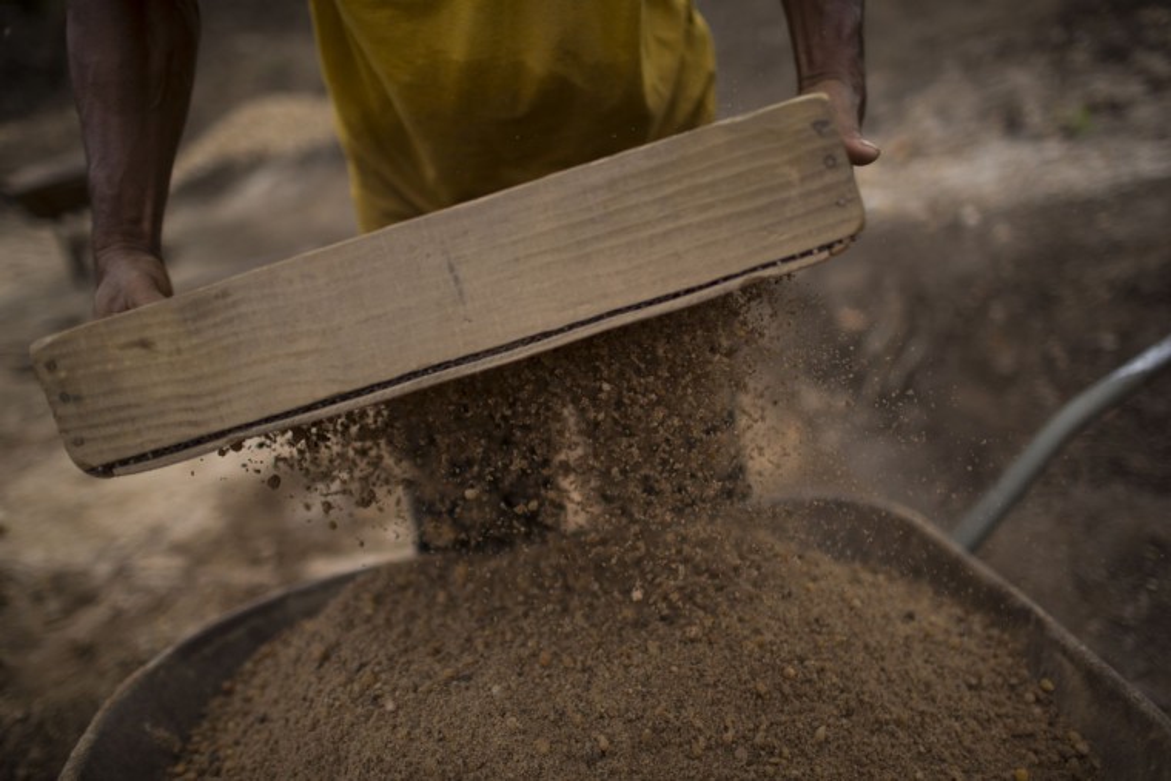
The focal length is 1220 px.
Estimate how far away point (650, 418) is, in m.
0.984
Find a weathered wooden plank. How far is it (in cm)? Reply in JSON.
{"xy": [452, 288], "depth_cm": 86.6}
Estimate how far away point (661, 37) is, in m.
1.113
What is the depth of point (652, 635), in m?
1.033
